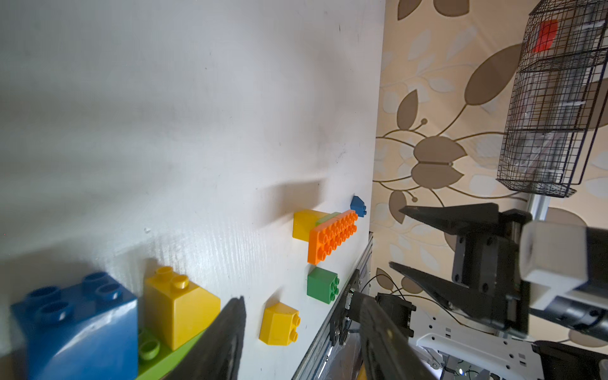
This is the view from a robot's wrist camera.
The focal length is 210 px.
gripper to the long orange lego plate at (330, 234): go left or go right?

Right

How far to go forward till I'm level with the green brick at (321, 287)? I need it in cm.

About 16.0 cm

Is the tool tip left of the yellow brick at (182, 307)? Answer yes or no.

No

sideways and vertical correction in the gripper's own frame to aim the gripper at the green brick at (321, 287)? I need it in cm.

Right: 2.8 cm, then down: 17.8 cm

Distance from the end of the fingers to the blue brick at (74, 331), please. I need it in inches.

About 3.4 in

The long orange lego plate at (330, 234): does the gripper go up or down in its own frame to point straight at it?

Down

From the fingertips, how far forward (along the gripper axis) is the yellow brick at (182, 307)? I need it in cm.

About 1.3 cm

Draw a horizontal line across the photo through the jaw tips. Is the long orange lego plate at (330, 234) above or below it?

Above

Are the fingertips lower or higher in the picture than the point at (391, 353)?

Higher

